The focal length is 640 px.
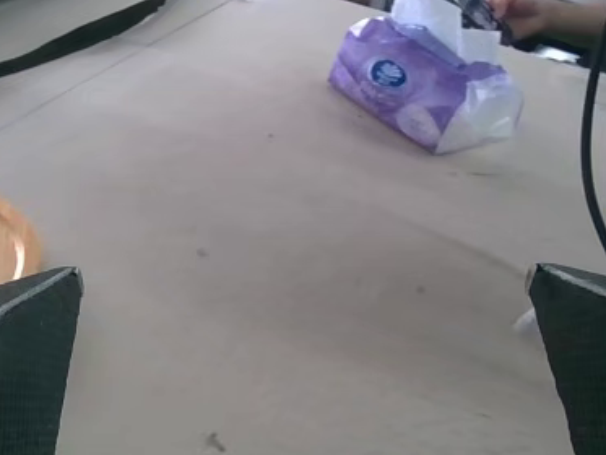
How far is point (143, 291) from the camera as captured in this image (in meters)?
0.28

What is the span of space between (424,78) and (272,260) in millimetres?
198

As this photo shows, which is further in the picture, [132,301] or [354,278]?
[354,278]

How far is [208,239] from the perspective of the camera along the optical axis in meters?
0.33

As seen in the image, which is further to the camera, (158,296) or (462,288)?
(462,288)

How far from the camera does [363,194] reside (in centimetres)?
39.1

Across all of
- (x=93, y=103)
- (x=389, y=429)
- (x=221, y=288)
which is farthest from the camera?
(x=93, y=103)

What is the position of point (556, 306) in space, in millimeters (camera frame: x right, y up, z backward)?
(36, -11, -94)

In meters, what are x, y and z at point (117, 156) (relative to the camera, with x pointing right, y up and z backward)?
(-0.110, 0.042, -0.375)

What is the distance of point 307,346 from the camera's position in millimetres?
276

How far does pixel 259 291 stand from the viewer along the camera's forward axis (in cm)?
29.9

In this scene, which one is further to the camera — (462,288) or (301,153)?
(301,153)

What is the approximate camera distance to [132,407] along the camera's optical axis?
231 millimetres

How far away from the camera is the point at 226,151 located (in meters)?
0.40

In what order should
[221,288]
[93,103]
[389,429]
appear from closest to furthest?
1. [389,429]
2. [221,288]
3. [93,103]

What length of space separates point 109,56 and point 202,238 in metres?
0.24

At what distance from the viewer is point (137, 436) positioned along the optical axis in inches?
8.70

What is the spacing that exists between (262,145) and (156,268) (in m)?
0.15

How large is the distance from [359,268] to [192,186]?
0.11 meters

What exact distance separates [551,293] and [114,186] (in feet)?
0.95

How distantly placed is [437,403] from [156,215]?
0.17 m

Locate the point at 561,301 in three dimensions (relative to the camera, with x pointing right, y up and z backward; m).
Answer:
(0.036, -0.010, -0.093)

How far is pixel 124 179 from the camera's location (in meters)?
0.36
